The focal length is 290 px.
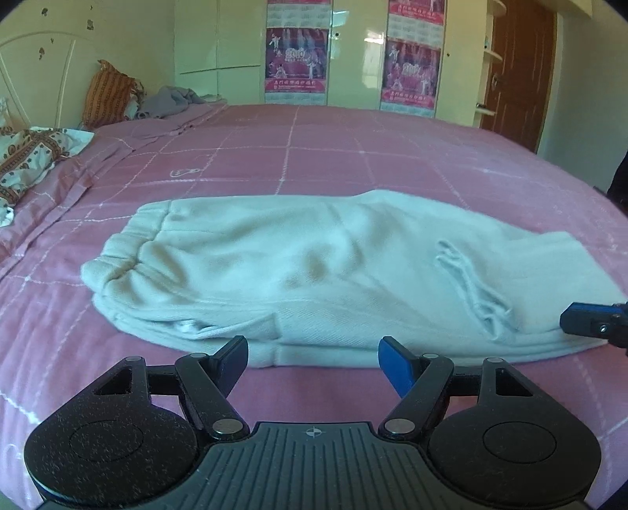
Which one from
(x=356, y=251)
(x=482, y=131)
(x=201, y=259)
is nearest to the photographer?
(x=201, y=259)

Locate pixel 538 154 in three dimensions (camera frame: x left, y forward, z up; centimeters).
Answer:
(-229.0, 218.9, 119.9)

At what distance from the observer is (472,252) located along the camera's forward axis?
301 mm

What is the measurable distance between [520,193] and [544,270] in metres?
0.321

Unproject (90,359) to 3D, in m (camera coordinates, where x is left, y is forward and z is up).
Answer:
(0.168, 0.166, -0.065)

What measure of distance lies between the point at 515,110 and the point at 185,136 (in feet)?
9.185

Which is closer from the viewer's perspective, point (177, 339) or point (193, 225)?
point (177, 339)

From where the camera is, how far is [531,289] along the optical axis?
253mm

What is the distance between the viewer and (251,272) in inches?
9.53

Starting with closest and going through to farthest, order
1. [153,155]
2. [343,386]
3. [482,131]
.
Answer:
1. [343,386]
2. [153,155]
3. [482,131]

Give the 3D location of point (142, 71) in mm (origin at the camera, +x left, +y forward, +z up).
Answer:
(851, 1020, 990)

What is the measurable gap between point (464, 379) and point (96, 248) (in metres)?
0.375

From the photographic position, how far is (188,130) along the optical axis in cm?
72.8

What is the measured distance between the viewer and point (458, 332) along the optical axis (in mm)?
204

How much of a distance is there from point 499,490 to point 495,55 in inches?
98.77

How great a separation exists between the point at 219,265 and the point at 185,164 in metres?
0.369

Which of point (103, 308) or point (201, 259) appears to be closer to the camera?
point (103, 308)

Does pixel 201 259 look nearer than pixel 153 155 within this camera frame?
Yes

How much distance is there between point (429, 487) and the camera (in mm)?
41

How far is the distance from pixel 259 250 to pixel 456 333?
183mm

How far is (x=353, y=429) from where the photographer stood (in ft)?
0.200

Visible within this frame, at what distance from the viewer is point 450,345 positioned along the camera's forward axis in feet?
0.607

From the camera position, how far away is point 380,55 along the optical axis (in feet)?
4.736
